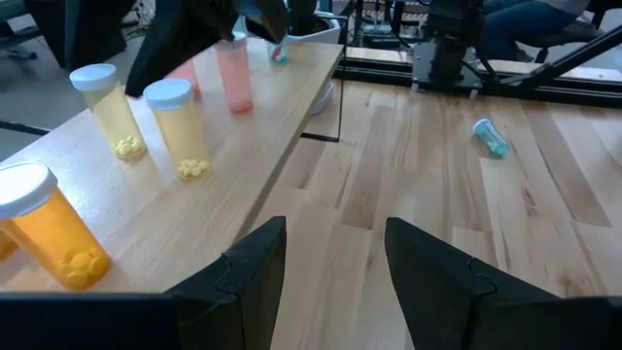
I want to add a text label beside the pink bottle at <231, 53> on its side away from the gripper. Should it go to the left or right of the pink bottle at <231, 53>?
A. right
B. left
B.

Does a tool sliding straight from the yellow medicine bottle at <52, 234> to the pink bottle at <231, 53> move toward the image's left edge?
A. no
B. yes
A.

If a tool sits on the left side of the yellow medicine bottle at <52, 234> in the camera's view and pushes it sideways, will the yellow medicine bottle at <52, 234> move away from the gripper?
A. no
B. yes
A.

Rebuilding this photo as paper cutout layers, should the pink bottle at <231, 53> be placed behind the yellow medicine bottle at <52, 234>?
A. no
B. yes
B.

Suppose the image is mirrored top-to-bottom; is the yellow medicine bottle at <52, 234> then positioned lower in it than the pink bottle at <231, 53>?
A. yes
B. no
B.

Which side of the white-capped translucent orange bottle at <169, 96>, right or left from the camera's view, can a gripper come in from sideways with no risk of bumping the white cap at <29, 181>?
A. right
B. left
A.

